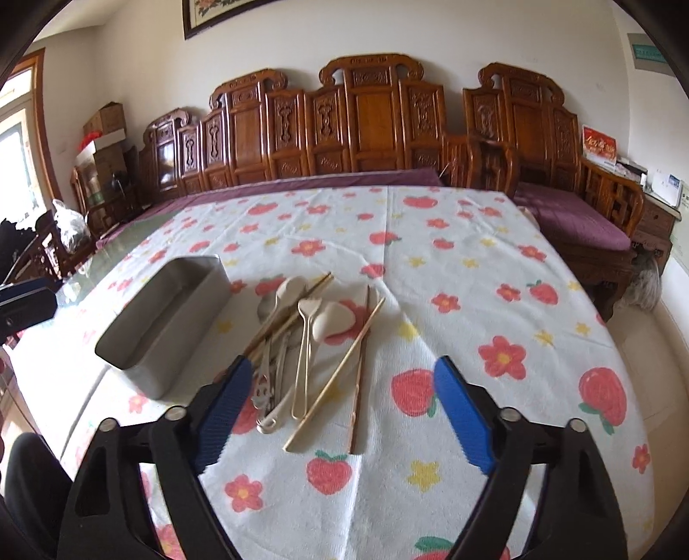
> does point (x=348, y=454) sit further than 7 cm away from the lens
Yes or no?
Yes
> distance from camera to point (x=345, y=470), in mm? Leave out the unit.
170
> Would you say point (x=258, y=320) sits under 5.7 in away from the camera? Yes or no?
No
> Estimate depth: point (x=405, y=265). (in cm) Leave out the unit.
37.0
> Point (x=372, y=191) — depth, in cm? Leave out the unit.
63.4
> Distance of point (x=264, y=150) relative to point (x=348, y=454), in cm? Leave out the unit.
147.1
